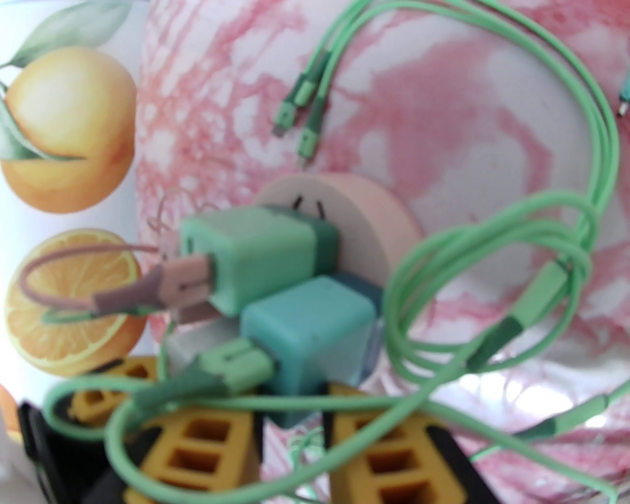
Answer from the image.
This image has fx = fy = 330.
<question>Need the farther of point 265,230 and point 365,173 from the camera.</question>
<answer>Point 365,173</answer>
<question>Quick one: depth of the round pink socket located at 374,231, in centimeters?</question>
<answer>Approx. 10.9 cm</answer>
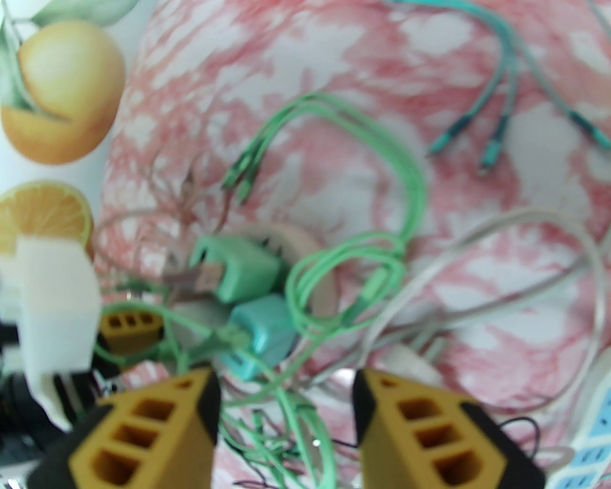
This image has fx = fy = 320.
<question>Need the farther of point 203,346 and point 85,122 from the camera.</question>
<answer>Point 85,122</answer>
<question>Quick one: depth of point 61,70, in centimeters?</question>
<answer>Approx. 39.5 cm</answer>
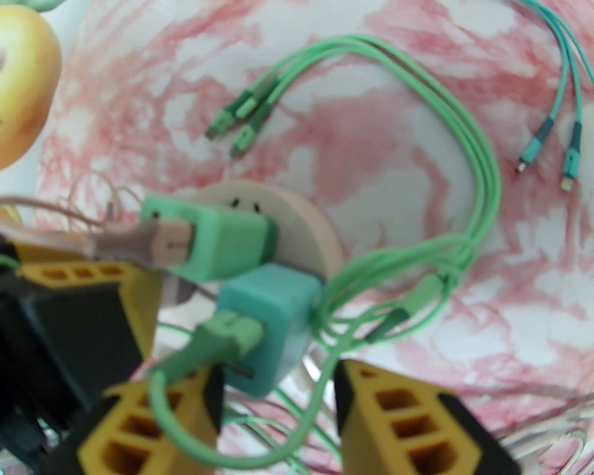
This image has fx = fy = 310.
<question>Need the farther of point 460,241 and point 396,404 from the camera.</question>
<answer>Point 460,241</answer>
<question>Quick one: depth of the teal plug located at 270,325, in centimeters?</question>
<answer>Approx. 9.1 cm</answer>
